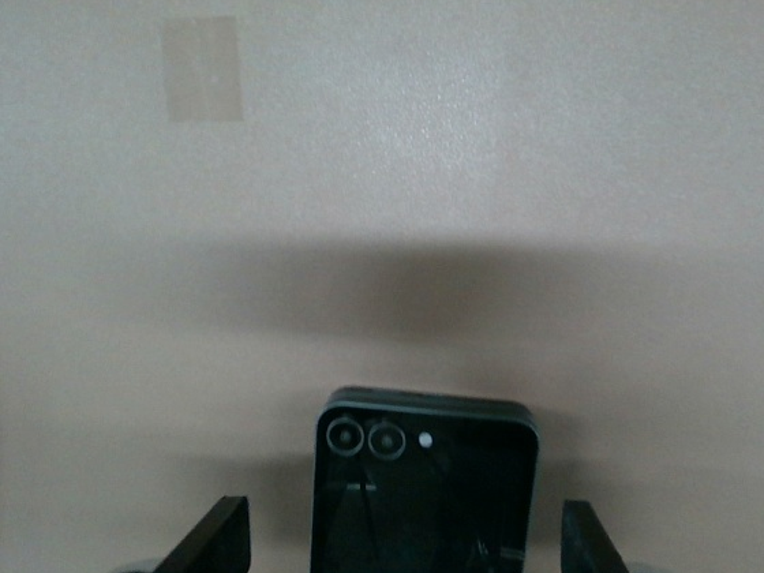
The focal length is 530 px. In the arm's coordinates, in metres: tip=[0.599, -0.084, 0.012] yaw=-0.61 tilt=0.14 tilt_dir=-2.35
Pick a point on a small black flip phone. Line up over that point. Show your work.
Small black flip phone: at (422, 524)
Going straight down, the gripper lands at: (407, 510)
Error right in the image ≈ 0.004 m
Error up in the image ≈ -0.004 m
Image right, in the arm's axes = (cos(yaw), sin(yaw)) = (cos(-0.61), sin(-0.61)) = (0.820, -0.573)
Image up, in the arm's axes = (-sin(yaw), cos(yaw)) = (0.573, 0.820)
Move = error right * image right + error up * image up = 0.004 * (0.820, -0.573) + (-0.004) * (0.573, 0.820) = (0.001, -0.006) m
Goal = tip + move = (0.599, -0.084) + (0.001, -0.006) = (0.600, -0.090) m
Distance to move = sqrt(0.001^2 + (-0.006)^2) = 0.006 m
Lined up before the move (within 0.02 m)? 0.006 < 0.02, so yes
